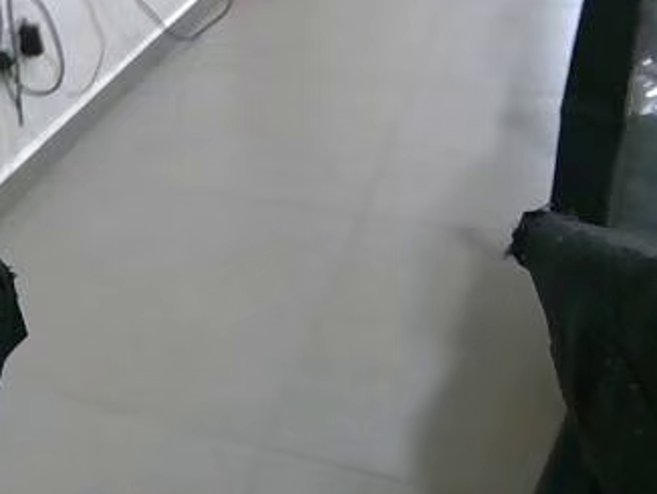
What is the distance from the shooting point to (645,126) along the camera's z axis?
0.384 metres

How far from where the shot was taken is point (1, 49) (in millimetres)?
1287

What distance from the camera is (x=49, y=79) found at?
4.687 ft

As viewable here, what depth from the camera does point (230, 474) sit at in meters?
0.987

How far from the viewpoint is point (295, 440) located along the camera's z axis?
1.023 metres

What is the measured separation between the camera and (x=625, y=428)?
8.6 cm

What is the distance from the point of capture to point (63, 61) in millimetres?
1458

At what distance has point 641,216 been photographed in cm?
33.3
